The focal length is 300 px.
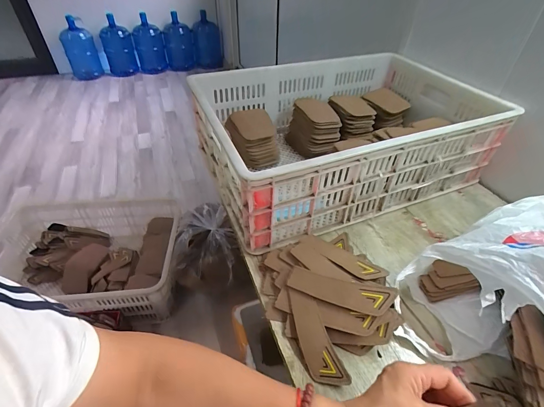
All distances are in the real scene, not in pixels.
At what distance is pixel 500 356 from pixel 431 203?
1.125 ft

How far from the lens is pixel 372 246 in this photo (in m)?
0.588

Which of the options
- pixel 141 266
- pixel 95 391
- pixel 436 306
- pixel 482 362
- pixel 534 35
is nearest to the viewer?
pixel 95 391

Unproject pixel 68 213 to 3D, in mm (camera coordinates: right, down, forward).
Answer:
(-870, 43, 1273)

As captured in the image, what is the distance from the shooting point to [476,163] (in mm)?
681

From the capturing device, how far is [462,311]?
1.554ft

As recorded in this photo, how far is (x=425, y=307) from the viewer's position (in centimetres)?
48.0

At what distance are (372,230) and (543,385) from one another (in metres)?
0.324

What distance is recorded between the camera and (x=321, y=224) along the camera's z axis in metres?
0.605

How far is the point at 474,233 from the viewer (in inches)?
19.52

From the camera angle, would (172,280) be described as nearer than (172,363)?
No

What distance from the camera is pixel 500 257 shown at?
1.259 feet

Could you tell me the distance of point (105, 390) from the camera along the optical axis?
0.244m

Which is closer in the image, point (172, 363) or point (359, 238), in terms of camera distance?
point (172, 363)

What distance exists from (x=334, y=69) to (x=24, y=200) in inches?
69.63

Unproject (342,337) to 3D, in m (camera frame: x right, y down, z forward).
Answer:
(0.099, 0.190, 0.420)

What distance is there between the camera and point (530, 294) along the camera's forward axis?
0.347m

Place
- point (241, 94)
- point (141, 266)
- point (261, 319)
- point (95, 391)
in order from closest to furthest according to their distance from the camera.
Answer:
point (95, 391)
point (241, 94)
point (261, 319)
point (141, 266)

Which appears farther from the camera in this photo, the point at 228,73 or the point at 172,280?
the point at 172,280

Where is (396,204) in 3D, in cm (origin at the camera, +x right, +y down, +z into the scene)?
(27.4, 0.2, 65.7)

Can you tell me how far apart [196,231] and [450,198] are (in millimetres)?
758

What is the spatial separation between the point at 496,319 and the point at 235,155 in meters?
0.468

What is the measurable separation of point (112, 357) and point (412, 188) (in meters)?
0.598
